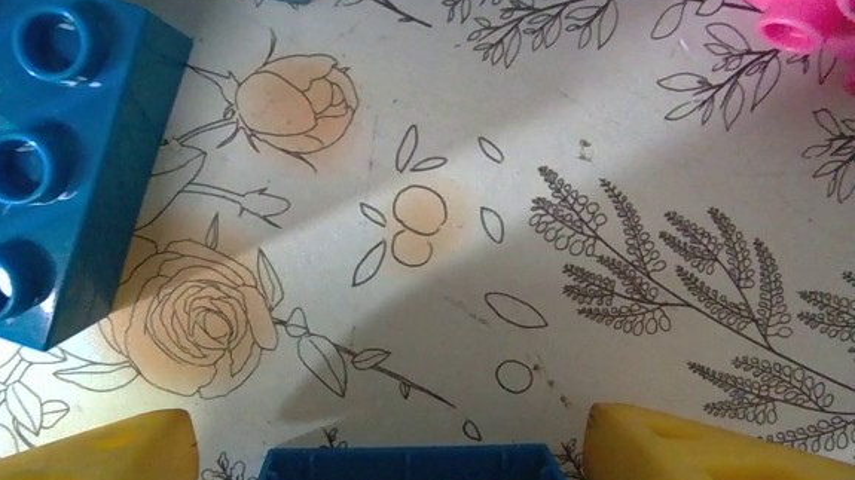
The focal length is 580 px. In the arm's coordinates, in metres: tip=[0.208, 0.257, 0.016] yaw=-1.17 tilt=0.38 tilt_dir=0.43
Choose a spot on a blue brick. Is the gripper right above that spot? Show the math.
Blue brick: at (40, 82)
Going straight down, the gripper lands at: (390, 437)
Gap right in the picture ≈ -0.043 m
Gap up in the picture ≈ 0.054 m
Picture right, in the arm's axes = (cos(yaw), sin(yaw)) = (cos(-1.17), sin(-1.17)) = (0.390, -0.921)
Picture up, in the arm's axes = (-sin(yaw), cos(yaw)) = (0.921, 0.390)
Move = gap right × picture right + gap up × picture up = -0.043 × (0.390, -0.921) + 0.054 × (0.921, 0.390) = (0.033, 0.061) m
Goal = tip + move = (0.208, 0.257) + (0.033, 0.061) = (0.241, 0.318) m
Distance to move = √(0.033² + 0.061²) = 0.069 m
Lined up (within 0.02 m)? 0.069 ≥ 0.02, so no
